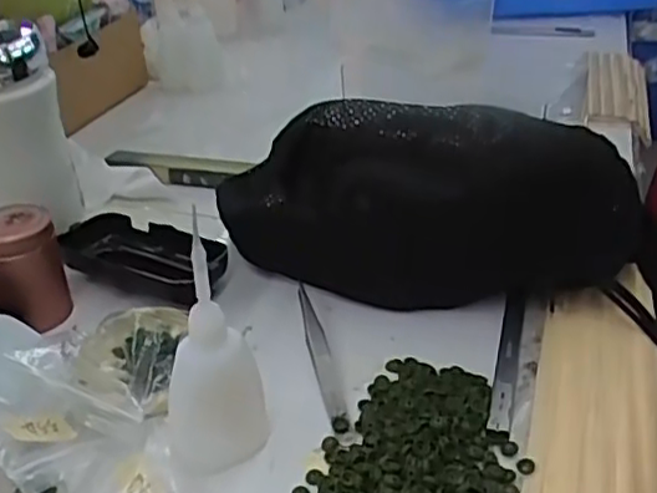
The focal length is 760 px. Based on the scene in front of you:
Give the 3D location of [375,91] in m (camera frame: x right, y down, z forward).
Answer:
(0.065, -0.214, 1.057)

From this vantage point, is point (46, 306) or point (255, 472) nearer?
point (255, 472)

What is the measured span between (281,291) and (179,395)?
0.152m

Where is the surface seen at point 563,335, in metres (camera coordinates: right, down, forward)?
(0.128, 0.049, 0.418)

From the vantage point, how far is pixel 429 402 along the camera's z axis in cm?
37.8

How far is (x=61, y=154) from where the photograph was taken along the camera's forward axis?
508 mm

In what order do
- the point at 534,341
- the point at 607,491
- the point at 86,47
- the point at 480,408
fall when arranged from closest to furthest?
the point at 607,491 < the point at 480,408 < the point at 534,341 < the point at 86,47

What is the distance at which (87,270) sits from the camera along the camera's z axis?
482 millimetres

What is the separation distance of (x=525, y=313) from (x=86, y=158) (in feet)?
1.240

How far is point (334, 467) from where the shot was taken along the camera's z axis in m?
0.350

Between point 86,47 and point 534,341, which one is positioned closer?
point 534,341

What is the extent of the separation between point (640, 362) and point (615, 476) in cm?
9.0

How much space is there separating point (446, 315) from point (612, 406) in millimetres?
109

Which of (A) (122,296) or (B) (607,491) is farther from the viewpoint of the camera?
(A) (122,296)

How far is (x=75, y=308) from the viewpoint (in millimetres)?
478

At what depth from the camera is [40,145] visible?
490 mm

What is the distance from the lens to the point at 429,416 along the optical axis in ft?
1.209

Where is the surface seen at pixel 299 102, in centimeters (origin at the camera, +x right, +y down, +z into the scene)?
(-3.8, -18.5, 98.4)

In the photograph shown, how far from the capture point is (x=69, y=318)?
461 millimetres

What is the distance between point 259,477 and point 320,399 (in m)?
0.058

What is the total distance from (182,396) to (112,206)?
0.934 feet

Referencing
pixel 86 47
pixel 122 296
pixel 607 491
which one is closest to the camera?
pixel 607 491

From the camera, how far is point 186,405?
0.337 meters
